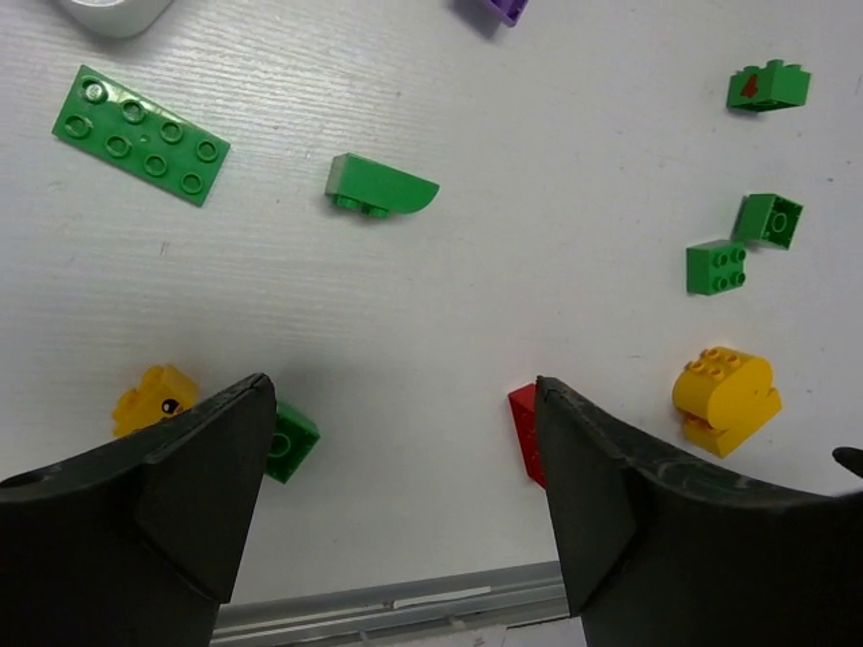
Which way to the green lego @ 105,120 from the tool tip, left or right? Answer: left
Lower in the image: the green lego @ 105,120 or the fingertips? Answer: the fingertips
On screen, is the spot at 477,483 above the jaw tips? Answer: no
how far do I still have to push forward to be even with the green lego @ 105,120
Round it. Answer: roughly 13 centimetres
